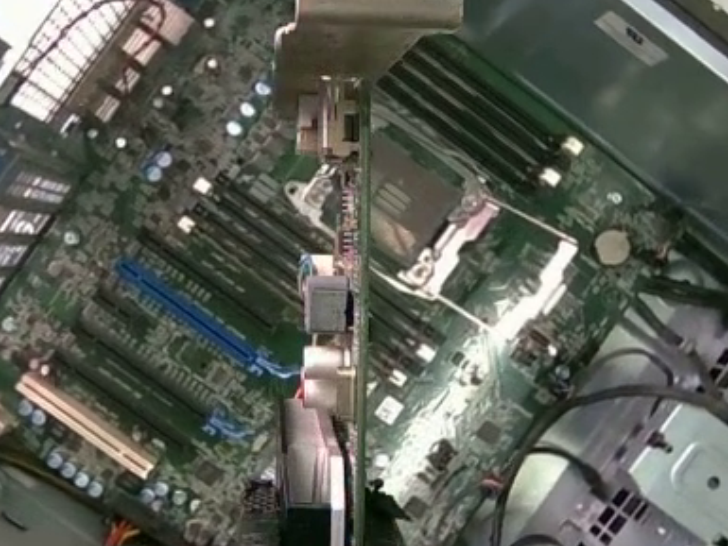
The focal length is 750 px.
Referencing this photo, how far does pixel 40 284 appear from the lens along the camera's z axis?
39.1cm

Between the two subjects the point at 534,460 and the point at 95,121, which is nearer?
the point at 95,121

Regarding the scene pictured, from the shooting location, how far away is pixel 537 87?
16.19 inches

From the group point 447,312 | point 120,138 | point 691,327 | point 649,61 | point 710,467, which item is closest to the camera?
point 649,61

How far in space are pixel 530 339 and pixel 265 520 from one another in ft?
0.98

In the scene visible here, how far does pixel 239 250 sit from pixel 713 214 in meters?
0.25

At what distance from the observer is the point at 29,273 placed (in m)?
0.39

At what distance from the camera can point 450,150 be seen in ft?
1.36

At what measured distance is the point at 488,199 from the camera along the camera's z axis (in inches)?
16.08

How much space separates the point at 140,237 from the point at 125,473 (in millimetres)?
130

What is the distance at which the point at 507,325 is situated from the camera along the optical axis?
375 millimetres

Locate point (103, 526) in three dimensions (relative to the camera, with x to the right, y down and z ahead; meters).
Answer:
(-0.140, 0.137, 0.385)

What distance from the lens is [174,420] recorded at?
0.40m

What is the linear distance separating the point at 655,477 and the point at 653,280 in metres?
0.13

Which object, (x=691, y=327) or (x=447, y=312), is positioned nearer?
(x=447, y=312)

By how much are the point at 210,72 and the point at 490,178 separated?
6.41 inches

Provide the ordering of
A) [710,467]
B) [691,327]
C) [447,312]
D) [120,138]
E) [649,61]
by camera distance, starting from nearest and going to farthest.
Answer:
1. [649,61]
2. [710,467]
3. [120,138]
4. [447,312]
5. [691,327]

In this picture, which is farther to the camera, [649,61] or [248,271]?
[248,271]

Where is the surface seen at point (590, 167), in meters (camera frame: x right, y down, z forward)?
(0.124, -0.058, 0.426)

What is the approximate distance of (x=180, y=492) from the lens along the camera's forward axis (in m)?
0.40

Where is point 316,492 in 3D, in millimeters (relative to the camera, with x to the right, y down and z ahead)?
(-9, 40, 134)

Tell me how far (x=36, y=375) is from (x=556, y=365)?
0.29 meters

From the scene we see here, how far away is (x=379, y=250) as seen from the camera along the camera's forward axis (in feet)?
1.35
